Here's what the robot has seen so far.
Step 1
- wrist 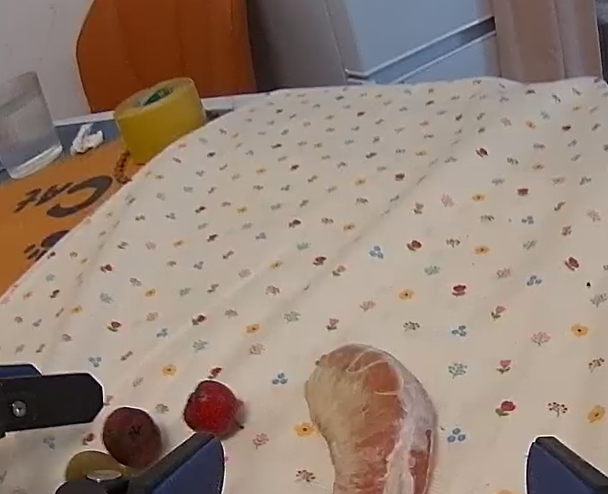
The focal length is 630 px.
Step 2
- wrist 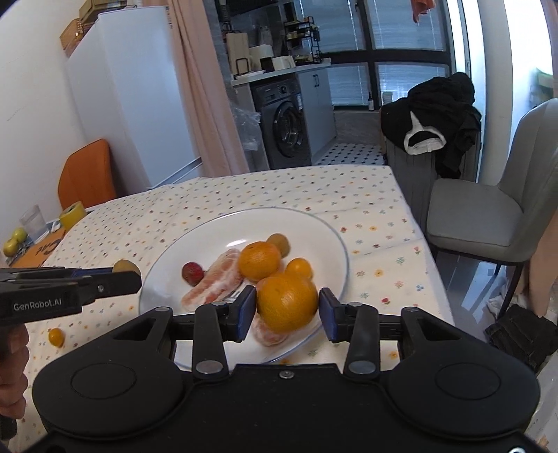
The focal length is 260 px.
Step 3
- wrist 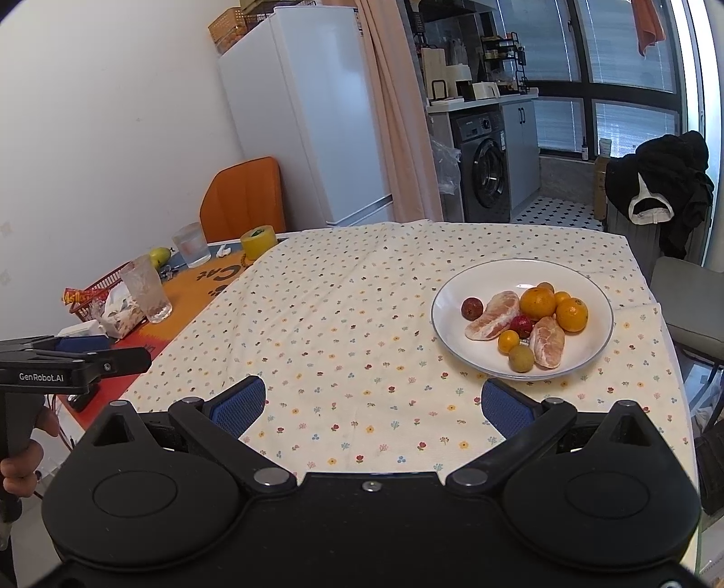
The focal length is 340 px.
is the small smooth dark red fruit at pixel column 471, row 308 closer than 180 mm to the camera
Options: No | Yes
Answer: No
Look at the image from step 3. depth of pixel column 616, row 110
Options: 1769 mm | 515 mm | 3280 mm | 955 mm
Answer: 1769 mm
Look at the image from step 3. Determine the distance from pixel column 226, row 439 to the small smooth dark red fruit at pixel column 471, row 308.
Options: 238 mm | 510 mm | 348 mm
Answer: 348 mm
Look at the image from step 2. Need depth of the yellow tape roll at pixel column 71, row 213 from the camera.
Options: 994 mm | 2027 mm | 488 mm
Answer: 488 mm
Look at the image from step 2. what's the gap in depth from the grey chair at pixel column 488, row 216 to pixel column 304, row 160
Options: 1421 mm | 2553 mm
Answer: 1421 mm
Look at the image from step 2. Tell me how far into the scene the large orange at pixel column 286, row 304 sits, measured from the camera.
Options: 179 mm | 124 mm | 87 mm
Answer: 124 mm
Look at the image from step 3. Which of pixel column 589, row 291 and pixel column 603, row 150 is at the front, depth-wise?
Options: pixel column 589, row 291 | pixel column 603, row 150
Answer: pixel column 589, row 291
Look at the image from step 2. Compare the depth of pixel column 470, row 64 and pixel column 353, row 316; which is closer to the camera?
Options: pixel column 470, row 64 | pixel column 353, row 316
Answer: pixel column 353, row 316
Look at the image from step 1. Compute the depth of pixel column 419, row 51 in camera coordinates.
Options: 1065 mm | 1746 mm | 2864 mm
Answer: 1065 mm
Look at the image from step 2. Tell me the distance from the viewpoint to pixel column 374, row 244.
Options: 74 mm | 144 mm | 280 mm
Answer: 280 mm
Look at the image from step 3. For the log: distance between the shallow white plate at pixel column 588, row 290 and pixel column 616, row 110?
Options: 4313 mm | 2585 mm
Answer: 2585 mm
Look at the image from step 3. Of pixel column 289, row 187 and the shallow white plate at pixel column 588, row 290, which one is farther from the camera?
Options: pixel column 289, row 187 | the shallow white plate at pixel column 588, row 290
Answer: pixel column 289, row 187
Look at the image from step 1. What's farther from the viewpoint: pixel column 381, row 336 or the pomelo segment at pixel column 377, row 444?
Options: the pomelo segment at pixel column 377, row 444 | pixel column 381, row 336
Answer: pixel column 381, row 336
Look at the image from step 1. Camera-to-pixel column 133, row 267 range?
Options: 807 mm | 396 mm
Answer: 396 mm
